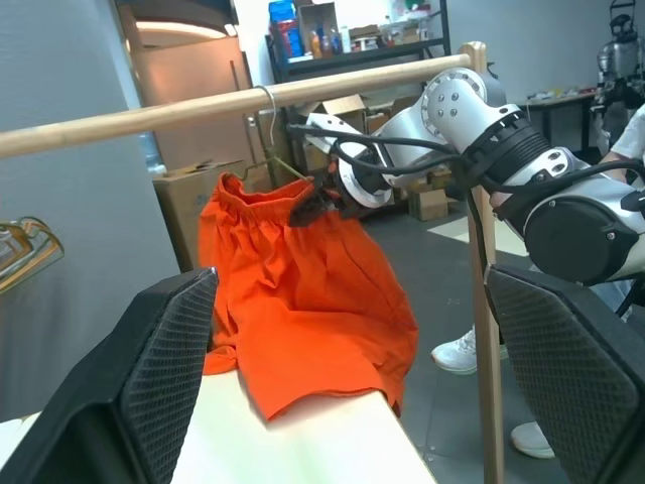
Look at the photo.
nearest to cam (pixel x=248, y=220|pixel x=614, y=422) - pixel x=614, y=422
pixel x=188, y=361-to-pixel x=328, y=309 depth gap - 40.8 cm
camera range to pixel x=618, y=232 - 26.6 cm
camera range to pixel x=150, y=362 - 6.5 cm
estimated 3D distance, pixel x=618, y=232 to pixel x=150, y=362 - 30.5 cm
